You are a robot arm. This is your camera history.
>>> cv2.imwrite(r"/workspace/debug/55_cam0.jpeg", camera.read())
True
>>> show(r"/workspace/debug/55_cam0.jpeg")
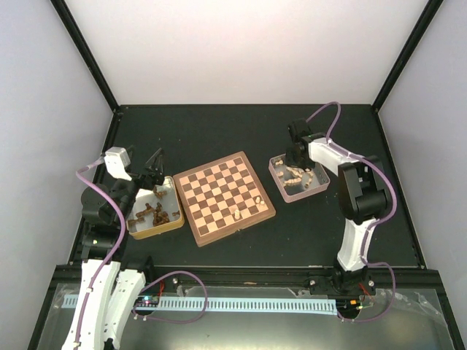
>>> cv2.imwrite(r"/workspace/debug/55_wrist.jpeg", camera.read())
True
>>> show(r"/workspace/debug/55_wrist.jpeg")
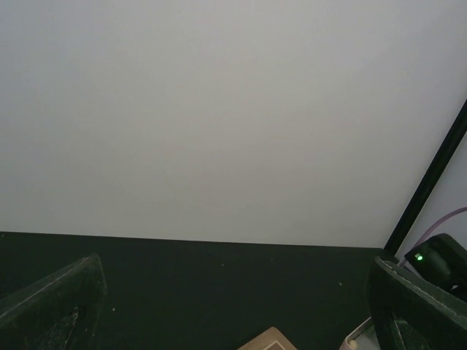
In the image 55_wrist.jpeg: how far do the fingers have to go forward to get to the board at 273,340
Counting only the direction the gripper points, the board at 273,340 is ahead of the jaw tips by 9.3 in.

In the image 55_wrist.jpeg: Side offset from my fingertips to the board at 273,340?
Seen from the wrist camera, the board at 273,340 is offset from the fingertips by 2.4 in right.

